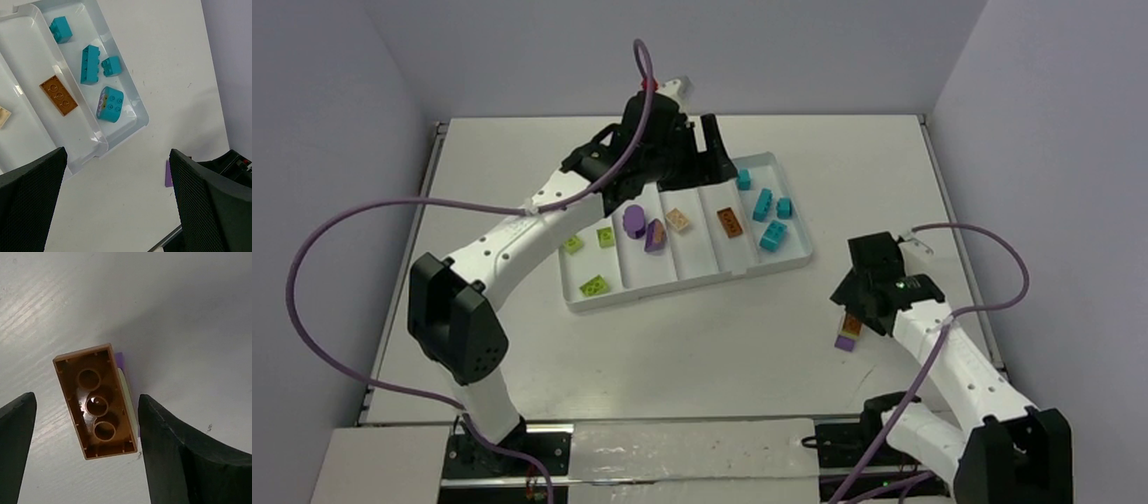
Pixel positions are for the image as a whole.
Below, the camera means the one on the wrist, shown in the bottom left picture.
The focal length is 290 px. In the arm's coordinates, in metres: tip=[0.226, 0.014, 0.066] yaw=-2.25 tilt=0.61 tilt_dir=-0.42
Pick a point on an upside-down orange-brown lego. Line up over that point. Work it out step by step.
Upside-down orange-brown lego: pixel (96, 402)
Going straight down, the gripper lands at: (87, 398)
Gap right in the image ≈ 0.005 m
Gap up in the image ≈ -0.003 m
Image right, in the arm's axes = (cos(yaw), sin(yaw)) = (cos(-2.25), sin(-2.25)) = (-0.628, -0.778)
Image up, in the arm's axes = (-sin(yaw), cos(yaw)) = (0.778, -0.628)
Move = gap right · image right + gap up · image up = 0.005 · (-0.628, -0.778) + (-0.003) · (0.778, -0.628) = (-0.005, -0.002) m
Goal = tip + move = (0.226, 0.014) + (-0.005, -0.002) = (0.221, 0.012) m
Distance to move = √((-0.005)² + (-0.002)²) = 0.005 m
Lined up to begin with (within 0.02 m)? 0.005 < 0.02, so yes
